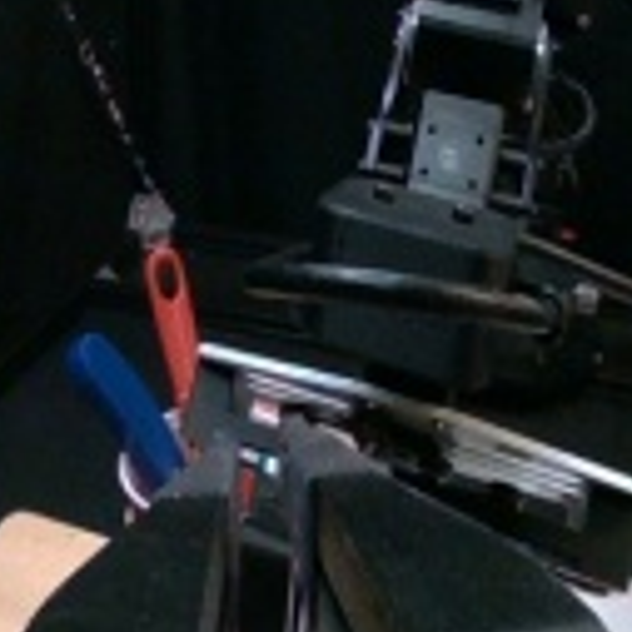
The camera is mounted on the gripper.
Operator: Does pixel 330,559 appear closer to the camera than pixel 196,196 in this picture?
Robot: yes
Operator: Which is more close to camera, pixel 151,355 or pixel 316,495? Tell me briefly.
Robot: Going with pixel 316,495.
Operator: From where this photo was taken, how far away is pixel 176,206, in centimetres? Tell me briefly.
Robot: Depth: 98.2 cm.
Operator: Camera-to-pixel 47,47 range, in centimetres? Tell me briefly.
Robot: 73.4 cm, roughly.
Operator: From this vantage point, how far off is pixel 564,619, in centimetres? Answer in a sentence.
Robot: The camera is 7.9 cm from pixel 564,619.
